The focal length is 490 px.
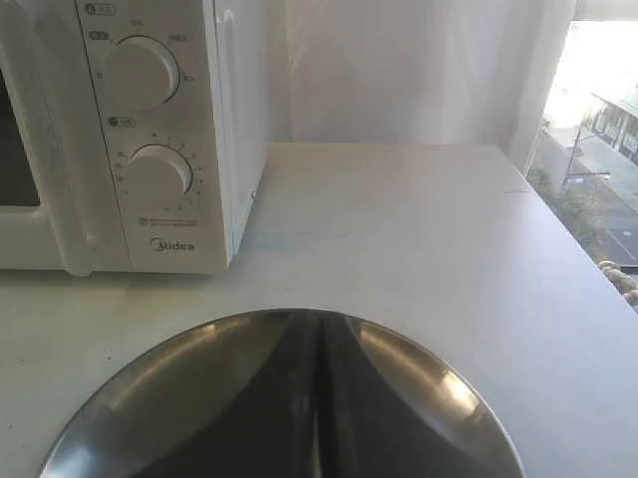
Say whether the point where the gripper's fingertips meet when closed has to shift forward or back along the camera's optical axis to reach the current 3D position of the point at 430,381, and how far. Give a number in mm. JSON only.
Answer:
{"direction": "forward", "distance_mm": 180}

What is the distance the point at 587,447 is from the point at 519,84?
49.7 centimetres

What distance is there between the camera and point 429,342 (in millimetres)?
337

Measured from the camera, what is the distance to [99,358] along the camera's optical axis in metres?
0.332

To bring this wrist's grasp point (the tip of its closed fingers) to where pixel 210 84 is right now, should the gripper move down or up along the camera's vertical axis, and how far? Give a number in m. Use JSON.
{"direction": "up", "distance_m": 0.114}

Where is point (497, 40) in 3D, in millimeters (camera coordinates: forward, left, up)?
(618, -225, 224)

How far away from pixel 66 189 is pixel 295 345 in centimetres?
29.6

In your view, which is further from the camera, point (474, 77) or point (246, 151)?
point (474, 77)

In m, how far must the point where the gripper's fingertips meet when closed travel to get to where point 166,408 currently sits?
0.207

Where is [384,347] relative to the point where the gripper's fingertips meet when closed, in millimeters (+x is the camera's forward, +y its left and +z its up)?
(206, -45, -53)

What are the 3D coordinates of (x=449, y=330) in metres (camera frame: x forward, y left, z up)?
(0.347, -0.092, -0.078)

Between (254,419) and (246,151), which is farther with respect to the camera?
(246,151)

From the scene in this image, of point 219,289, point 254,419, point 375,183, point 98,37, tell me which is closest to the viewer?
point 254,419

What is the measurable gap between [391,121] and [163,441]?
0.518m

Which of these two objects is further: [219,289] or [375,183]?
[375,183]

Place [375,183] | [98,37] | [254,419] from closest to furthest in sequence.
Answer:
[254,419], [98,37], [375,183]

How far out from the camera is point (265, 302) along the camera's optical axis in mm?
378

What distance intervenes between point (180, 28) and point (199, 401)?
8.55 inches

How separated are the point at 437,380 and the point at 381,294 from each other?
0.313ft

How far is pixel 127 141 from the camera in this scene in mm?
316

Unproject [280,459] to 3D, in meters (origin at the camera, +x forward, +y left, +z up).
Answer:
(0.061, 0.005, -0.030)

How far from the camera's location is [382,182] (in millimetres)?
566

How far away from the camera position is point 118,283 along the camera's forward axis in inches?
15.93

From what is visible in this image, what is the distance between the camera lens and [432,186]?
1.807ft

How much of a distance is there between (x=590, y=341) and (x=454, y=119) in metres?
0.406

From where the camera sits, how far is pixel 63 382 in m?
0.314

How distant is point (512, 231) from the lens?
45.9 centimetres
